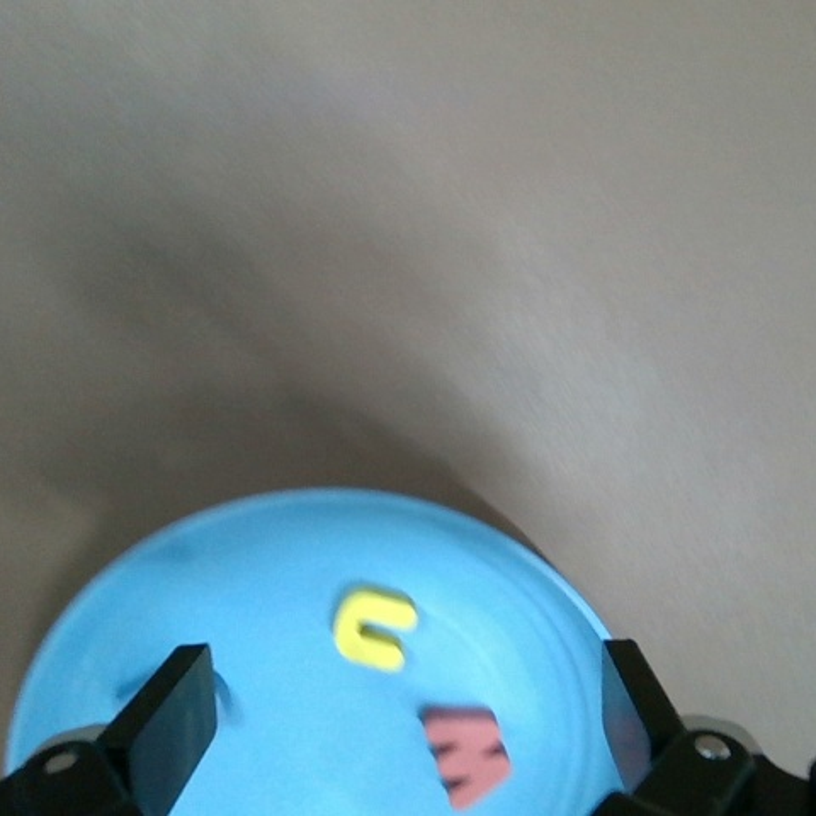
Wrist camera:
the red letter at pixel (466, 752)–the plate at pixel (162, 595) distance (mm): 113
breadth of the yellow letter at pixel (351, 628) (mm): 22
